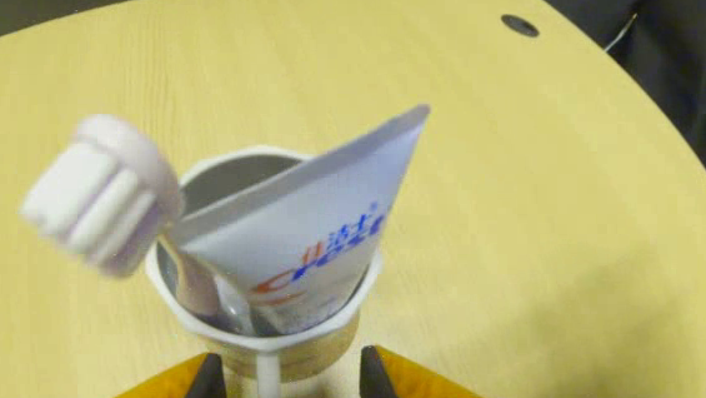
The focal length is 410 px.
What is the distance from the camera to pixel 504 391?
0.223 metres

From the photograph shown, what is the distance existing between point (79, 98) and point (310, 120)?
219 millimetres

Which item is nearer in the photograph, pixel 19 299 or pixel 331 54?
pixel 19 299

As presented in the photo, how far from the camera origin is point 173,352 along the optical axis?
7.98 inches

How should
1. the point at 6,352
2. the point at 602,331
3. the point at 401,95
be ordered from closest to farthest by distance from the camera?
1. the point at 6,352
2. the point at 602,331
3. the point at 401,95

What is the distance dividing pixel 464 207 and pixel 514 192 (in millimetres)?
52

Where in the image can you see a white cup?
(313,344)

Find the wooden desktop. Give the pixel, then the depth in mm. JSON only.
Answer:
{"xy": [552, 233], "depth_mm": 294}

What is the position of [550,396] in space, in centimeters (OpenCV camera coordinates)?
(14.6, 15.3, 22.4)

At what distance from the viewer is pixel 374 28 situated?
0.404 meters

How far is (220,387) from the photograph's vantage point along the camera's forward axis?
0.127 metres

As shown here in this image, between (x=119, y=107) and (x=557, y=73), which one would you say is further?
(x=557, y=73)

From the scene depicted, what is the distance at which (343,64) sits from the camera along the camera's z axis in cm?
36.1

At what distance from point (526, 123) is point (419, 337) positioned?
0.819ft

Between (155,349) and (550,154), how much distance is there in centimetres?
36.2

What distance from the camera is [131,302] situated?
8.45 inches

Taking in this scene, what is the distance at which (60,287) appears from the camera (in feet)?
0.680

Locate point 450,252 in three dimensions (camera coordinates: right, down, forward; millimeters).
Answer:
(69, 41, 272)

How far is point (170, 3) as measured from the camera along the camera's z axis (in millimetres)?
392
